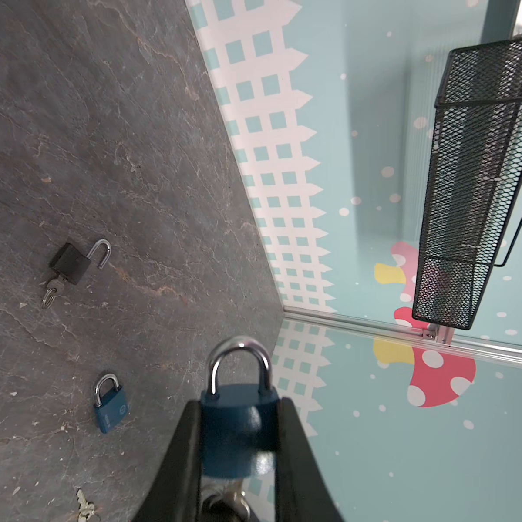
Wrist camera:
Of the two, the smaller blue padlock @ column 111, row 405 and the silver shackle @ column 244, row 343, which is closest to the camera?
silver shackle
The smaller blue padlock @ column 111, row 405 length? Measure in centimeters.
5.8
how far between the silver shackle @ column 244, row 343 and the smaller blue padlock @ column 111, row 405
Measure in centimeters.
33.4
